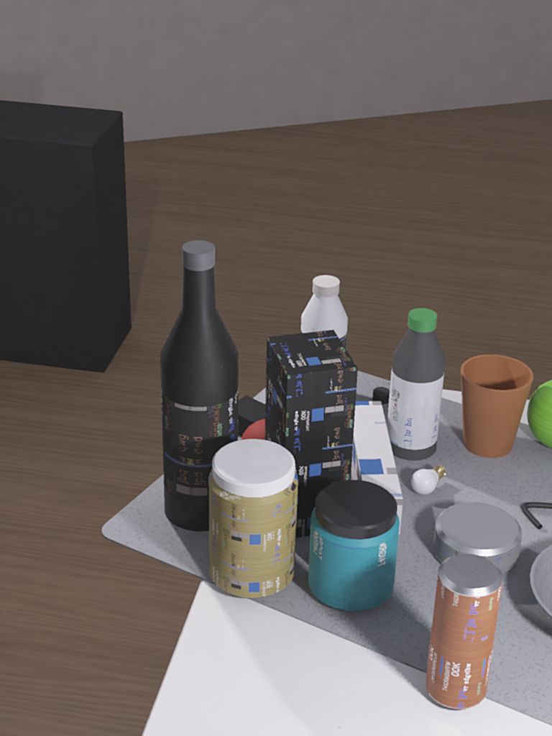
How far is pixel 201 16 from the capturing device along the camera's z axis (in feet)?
12.680

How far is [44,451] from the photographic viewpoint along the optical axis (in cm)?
253.9

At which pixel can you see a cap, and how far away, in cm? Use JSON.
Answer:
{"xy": [381, 394], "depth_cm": 152.9}

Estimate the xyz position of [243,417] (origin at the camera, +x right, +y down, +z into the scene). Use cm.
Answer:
(-3.7, 5.6, 145.4)

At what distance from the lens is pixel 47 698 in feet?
6.471

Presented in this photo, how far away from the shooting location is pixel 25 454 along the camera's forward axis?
2.529 metres

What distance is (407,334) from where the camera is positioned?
1.382 m

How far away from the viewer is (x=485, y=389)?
4.554 ft

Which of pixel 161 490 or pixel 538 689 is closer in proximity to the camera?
pixel 538 689

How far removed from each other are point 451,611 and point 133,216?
2.574m

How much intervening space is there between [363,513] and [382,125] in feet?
10.230

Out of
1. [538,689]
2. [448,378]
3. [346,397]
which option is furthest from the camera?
[448,378]

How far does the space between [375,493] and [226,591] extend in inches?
6.68

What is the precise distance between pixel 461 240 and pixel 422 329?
2.103 metres

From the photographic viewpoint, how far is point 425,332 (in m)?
1.370

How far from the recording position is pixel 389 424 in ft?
4.703

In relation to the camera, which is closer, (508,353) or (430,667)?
(430,667)

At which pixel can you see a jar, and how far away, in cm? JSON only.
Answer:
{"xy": [252, 518], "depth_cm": 117.6}

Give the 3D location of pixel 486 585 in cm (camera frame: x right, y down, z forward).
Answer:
(17.1, 17.6, 105.0)
